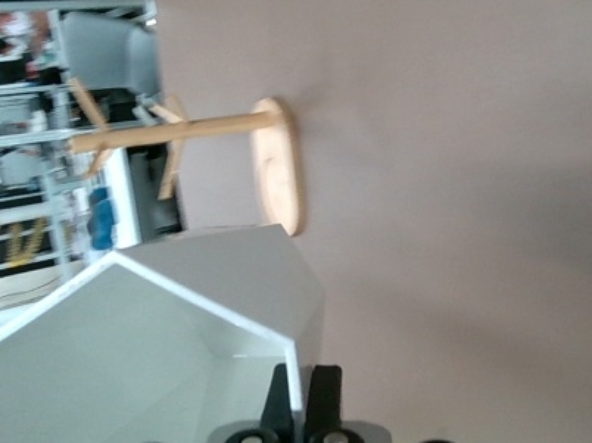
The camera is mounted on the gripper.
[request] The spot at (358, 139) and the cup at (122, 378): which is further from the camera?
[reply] the spot at (358, 139)
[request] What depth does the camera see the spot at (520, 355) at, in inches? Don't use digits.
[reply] twenty inches
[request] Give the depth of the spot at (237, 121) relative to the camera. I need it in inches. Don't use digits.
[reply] thirty-three inches
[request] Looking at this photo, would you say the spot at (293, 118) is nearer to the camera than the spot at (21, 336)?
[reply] no
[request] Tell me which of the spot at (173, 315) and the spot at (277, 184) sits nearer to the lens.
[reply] the spot at (173, 315)
